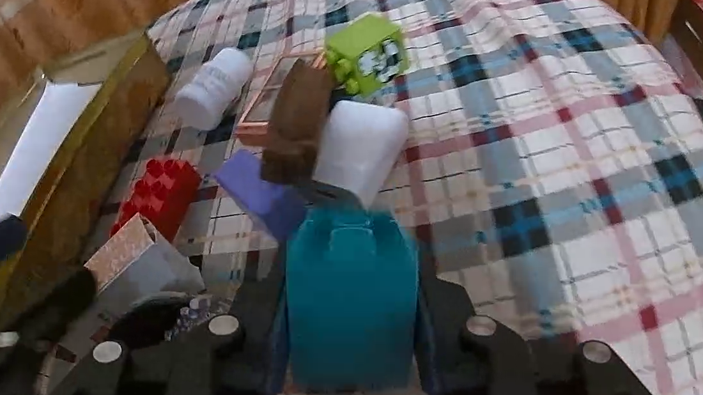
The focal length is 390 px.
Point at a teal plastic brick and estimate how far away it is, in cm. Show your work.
Location: (352, 284)
Edge pixels: (285, 298), (418, 298)
Size in the image = 418 - 285 = 133 px
True size ≈ 3.1 cm
Depth = focal length × true size / size in the image = 390 × 3.1 / 133 = 9.1 cm
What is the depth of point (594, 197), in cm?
14.2
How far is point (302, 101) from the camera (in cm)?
18.4
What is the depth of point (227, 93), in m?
0.248
